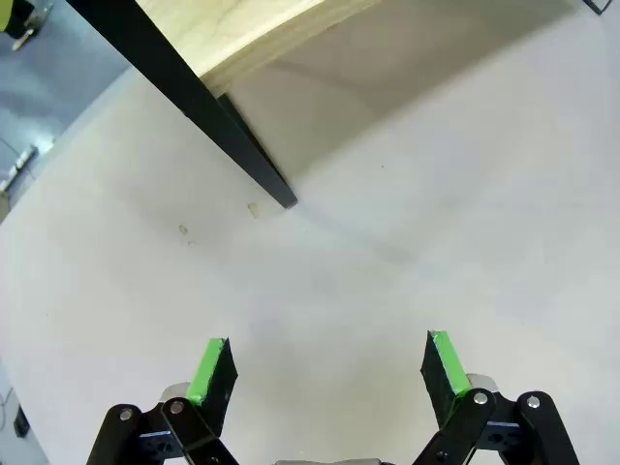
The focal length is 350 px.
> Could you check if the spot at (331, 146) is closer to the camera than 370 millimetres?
Yep.
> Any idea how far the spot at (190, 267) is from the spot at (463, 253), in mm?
About 200 millimetres.
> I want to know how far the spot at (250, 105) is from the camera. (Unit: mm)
Its depth is about 270 millimetres.
